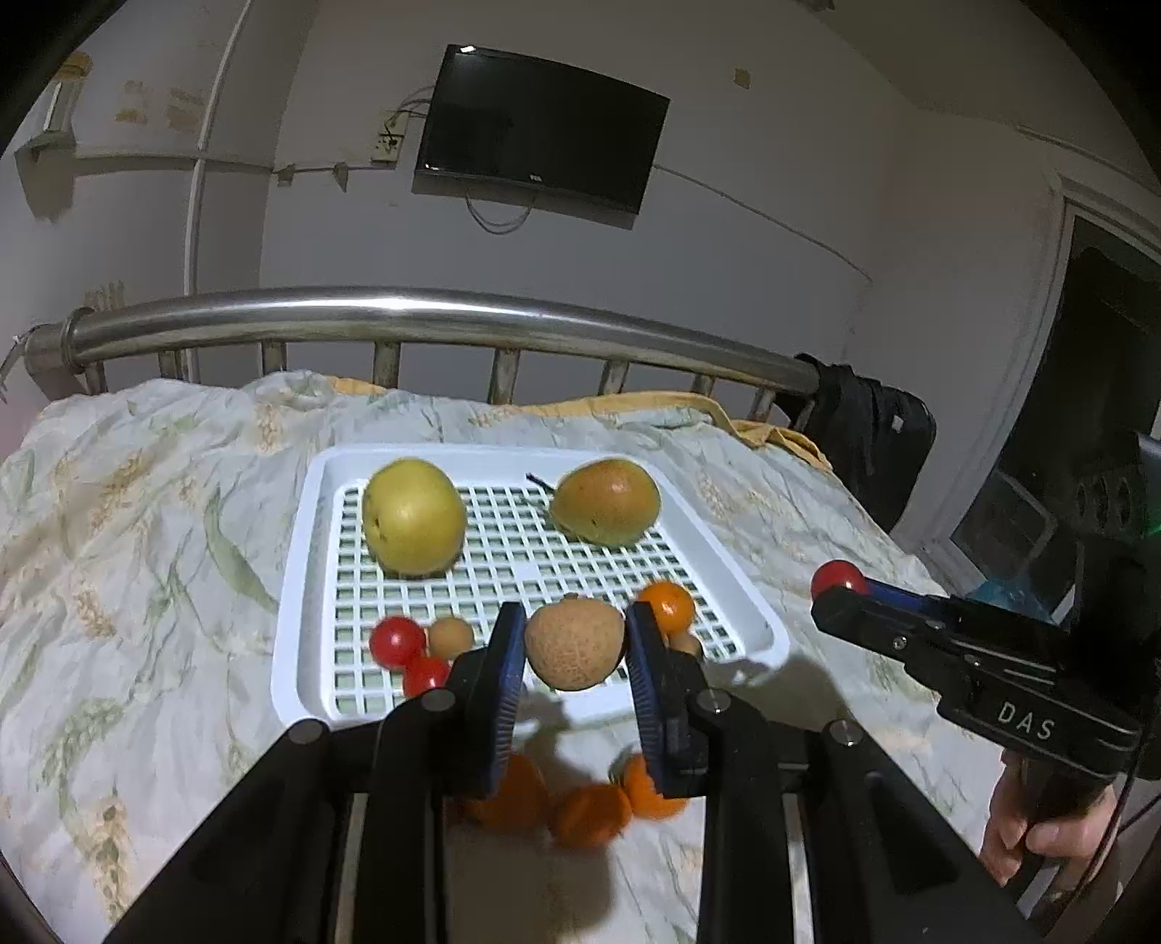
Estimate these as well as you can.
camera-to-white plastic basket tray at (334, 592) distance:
0.248 m
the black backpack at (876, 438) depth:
0.725 m
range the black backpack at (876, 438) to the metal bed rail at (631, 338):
0.568 m
